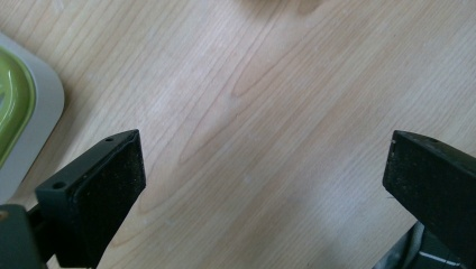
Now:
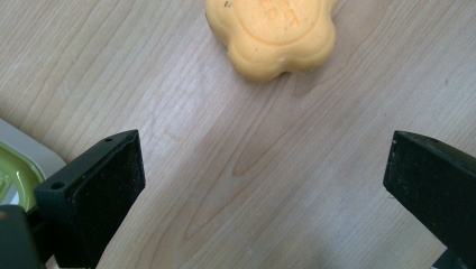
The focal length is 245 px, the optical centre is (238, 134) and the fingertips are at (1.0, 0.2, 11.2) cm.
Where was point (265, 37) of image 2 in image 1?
out of view
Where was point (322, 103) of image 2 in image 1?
[328, 22]
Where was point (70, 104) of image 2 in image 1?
[63, 20]
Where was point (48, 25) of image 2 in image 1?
out of view
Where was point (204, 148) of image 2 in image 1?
[203, 67]
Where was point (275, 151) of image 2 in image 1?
[277, 72]
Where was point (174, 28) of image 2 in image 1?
out of view
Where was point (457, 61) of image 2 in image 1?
out of view
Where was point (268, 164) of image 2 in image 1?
[269, 85]
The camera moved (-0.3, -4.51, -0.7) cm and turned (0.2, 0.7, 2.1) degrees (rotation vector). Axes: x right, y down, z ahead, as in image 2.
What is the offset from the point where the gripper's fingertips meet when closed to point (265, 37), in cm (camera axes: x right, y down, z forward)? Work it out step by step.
In image 1: out of view, so can't triangulate
Depth: about 10.7 cm
Right of the camera = (x - centre x) * depth / focal length = (265 - 238) * 10.7 / 245 = 1.2 cm
Down from the camera = (y - centre y) * depth / focal length = (37 - 134) * 10.7 / 245 = -4.2 cm
Offset = (right, down, depth) - fingertips = (1.2, -4.2, 10.7) - (1.0, 0.2, 11.2) = (0.2, -4.4, -0.5) cm
Would the fingertips close on that exact spot? no
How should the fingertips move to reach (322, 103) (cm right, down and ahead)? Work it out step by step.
In image 1: (328, 22)
Lens distortion: small
Corrected for the turn = (328, 22) rotated by (-0.2, -0.7, -2.1) degrees = (320, 20)
Disparity in y = 20 - 103 = -83 px
Pixels from centre = 20 - 134 = -114 px
Depth = (focal length * move down - pixels from centre * move ahead) / disparity = (245 * (-4.51) - (-114) * (-0.7)) / (-83) = (-1104.95 - 79.8) / (-83) = -1184.75 / (-83) = 14.3 cm
Right of the camera = (x - centre x) * depth / focal length = (322 - 238) * 14.3 / 245 = 4.9 cm
Down from the camera = (y - centre y) * depth / focal length = (103 - 134) * 14.3 / 245 = -1.8 cm
Offset = (right, down, depth) - fingertips = (4.9, -1.8, 14.3) - (1.0, 0.2, 11.2) = (3.9, -2.0, 3.1) cm
Would the fingertips close on that exact spot? no
